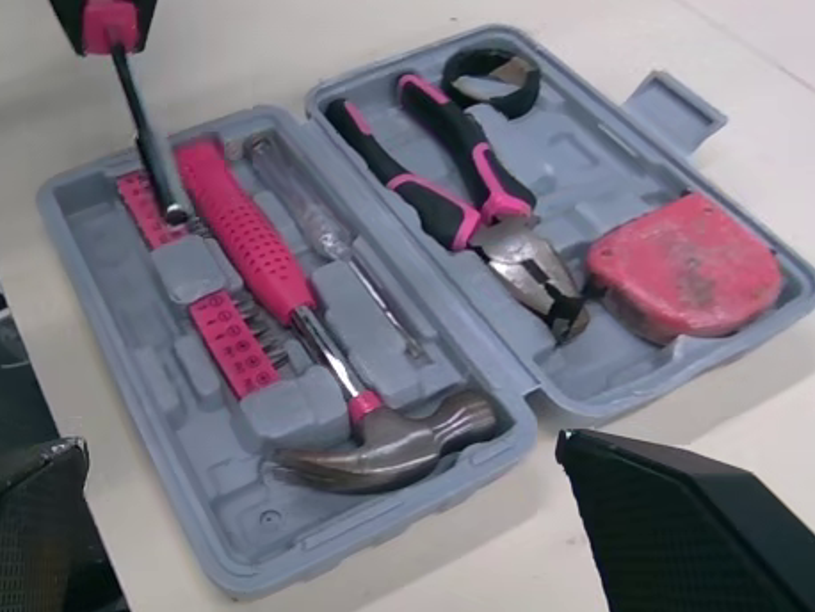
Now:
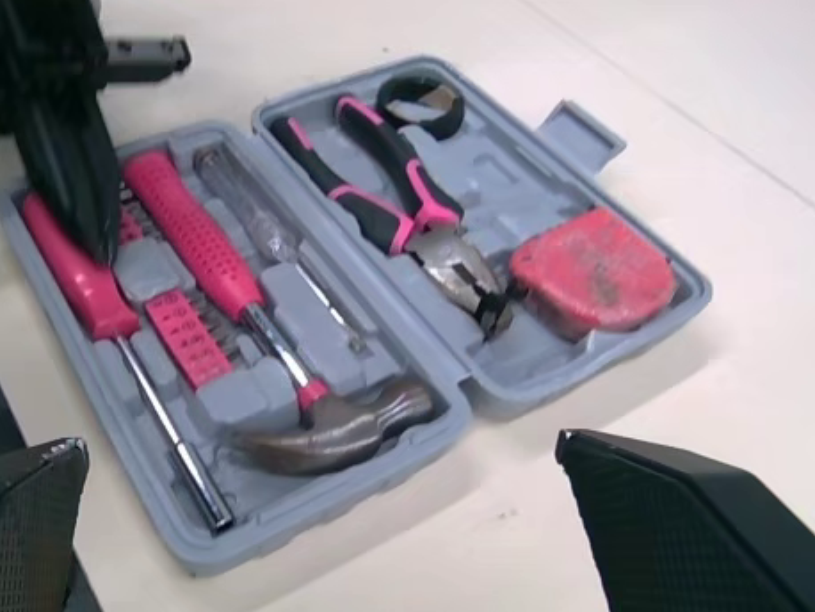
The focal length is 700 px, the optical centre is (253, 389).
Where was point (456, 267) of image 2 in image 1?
[526, 264]
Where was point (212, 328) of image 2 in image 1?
[259, 332]
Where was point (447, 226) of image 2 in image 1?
[517, 218]
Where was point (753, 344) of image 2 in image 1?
out of view
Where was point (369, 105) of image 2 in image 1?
[433, 83]
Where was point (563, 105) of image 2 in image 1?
[654, 76]
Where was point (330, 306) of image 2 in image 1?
[386, 309]
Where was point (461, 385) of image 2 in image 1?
[528, 398]
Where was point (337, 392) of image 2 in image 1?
[391, 404]
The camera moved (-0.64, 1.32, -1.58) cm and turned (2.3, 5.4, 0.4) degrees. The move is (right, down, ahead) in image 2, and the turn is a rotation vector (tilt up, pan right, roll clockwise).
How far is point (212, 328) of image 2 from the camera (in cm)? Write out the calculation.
Same point in image 1: (259, 332)
Lens distortion: small
With the camera's turn undone = (259, 332) rotated by (-2.3, -5.4, -0.4) degrees = (193, 360)
Disparity in y = 360 - 328 = 32 px
Pixels from centre = 360 - 389 = -29 px
Depth = (focal length * move down - pixels from centre * move ahead) / disparity = (700 * 1.32 - (-29) * (-1.58)) / 32 = (924 - 45.82) / 32 = 878.18 / 32 = 27.4 cm
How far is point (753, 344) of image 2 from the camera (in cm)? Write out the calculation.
Same point in image 1: out of view, so can't triangulate
Depth by eye ~ 30.0 cm
